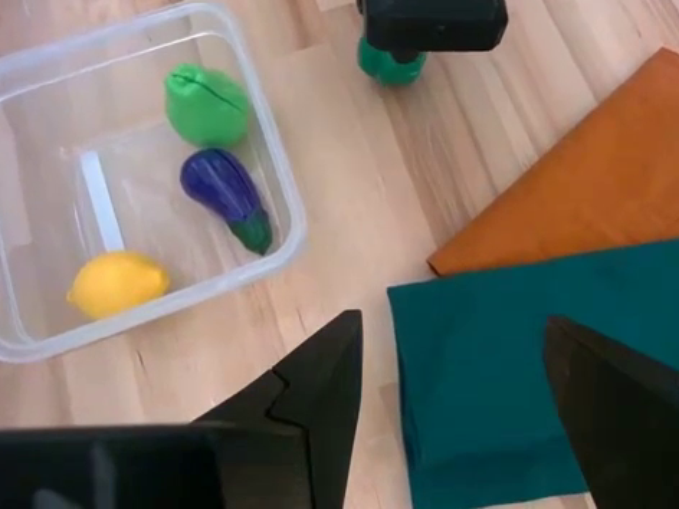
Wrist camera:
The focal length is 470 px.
When the purple eggplant at x=217, y=184 is dragged toward the photo's centre, which side of it trails, left or right? Return JSON. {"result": "left"}
Moving sideways at a steady speed, the yellow lemon at x=118, y=281 would exit the picture quickest by heading which way, left or right? Return JSON. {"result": "left"}
